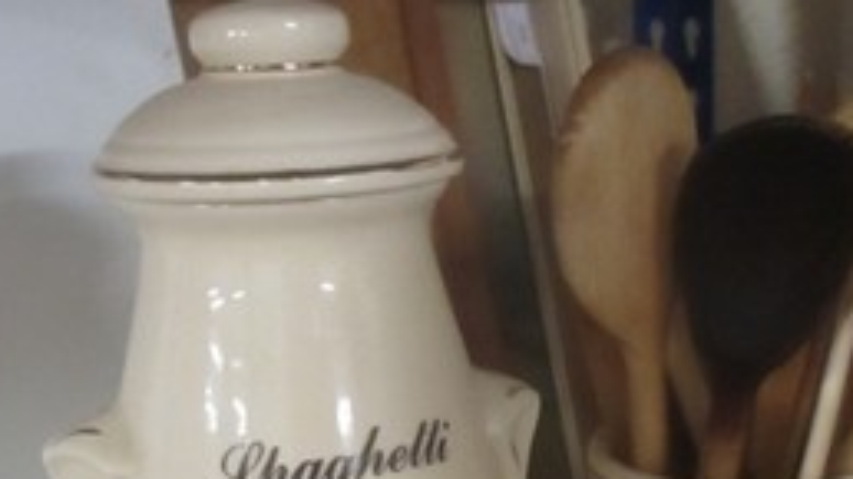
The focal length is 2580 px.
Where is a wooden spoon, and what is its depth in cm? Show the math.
Position in the image: (626, 229)
Edge pixels: (619, 51), (636, 467)
Apparent size = √((636 - 619)² + (467 - 51)²) = 416 px
Physical size ≈ 14.5 cm
Depth = focal length × physical size / apparent size = 2580 × 14.5 / 416 = 89.9 cm
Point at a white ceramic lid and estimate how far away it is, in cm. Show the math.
Position in the image: (276, 107)
Edge pixels: (140, 107), (447, 133)
Apparent size = √((447 - 140)² + (133 - 107)²) = 308 px
Physical size ≈ 8.9 cm
Depth = focal length × physical size / apparent size = 2580 × 8.9 / 308 = 74.6 cm
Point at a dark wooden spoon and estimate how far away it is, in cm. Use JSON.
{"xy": [765, 259], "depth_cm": 86.2}
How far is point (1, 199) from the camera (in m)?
0.91
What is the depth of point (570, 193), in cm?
88.4
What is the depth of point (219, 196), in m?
0.73
